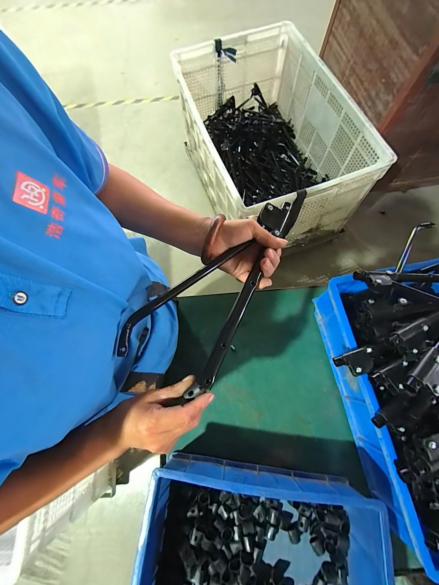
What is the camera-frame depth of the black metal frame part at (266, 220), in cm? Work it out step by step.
Edges: (116, 352), (306, 196)
Real size parallel to the image plane: about 33.7 cm
Size in pixels = sqrt((306 - 116)^2 + (352 - 196)^2) = 246 px
Focal length: about 250 px
Depth = focal length * real size / size in pixels = 250 * 33.7 / 246 = 34.2 cm
